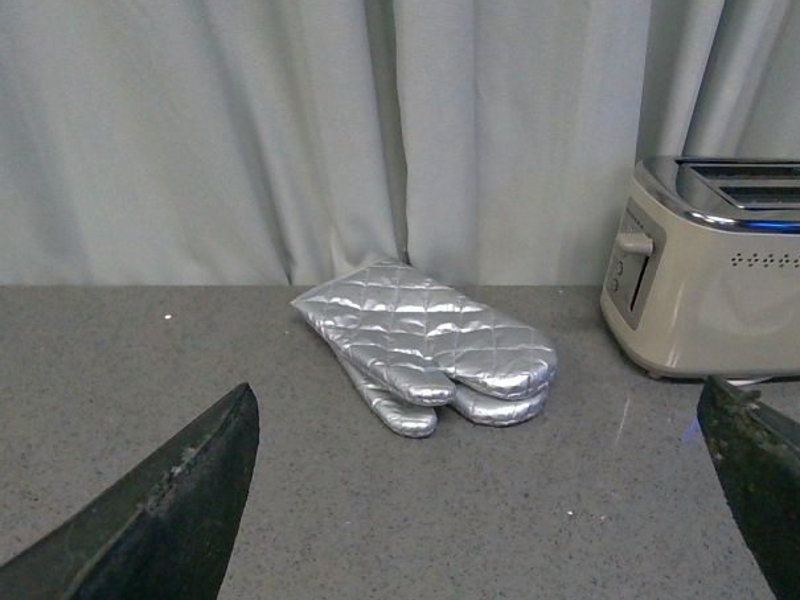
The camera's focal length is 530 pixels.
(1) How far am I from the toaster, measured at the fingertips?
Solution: Approximately 17.3 inches.
